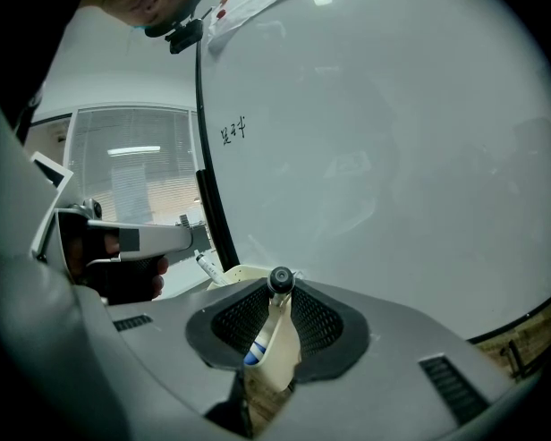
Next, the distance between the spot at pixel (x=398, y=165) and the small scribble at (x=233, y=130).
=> ~18.6 cm
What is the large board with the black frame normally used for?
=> It is used for writing and drawing with erasable markers.
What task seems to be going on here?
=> A gripper seems to be handling an item by the lower edge of a board, perhaps picking it up or putting it away.
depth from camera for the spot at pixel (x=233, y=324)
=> ~6.5 cm
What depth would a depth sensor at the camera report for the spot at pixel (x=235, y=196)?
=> ~17.8 cm
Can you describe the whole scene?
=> A wide-angle view looks out over a grey gripper with black, textured fingers towards a mostly blank whiteboard with a little black handwriting on it. A cream-coloured container and pen-like items are near the board's lower edge. On the left, a hand holds a pale device in front of a window with blinds, and part of a person's face shows at the top.
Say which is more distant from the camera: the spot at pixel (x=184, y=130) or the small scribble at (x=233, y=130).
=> the spot at pixel (x=184, y=130)
